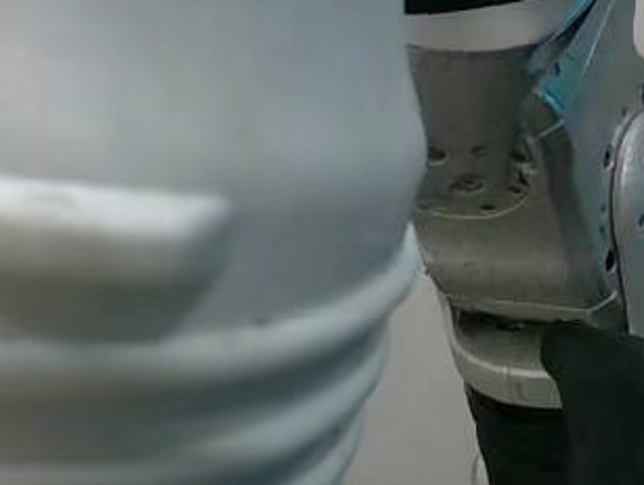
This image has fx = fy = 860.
1. In this picture, how far from the camera is the spot at (13, 59)? Round it. Use a full sentence.
Measured from the camera, the spot at (13, 59) is 3 inches away.
2. Depth estimate for the spot at (116, 26), please. Round it. Use a full sentence.
The z-distance from the camera to the spot at (116, 26) is 3 inches.
3. How do the spot at (263, 223) and the spot at (548, 177) compare, which is closer to the camera? Use a full sentence.
Comparing how far the spot at (263, 223) and the spot at (548, 177) are from the camera, the nearer is the spot at (263, 223).
4. Estimate the camera's range to the spot at (49, 204). Round it. Use a full sentence.
Relative to the camera, the spot at (49, 204) sits at a depth of 3 inches.
5. From where this photo was taken, how far away is the spot at (621, 460)? Round it. Use a full sentence.
From where the picture was taken, the spot at (621, 460) is about 3 inches away.
6. Is distance camera to the spot at (3, 122) smaller than 3.9 inches?
Yes.
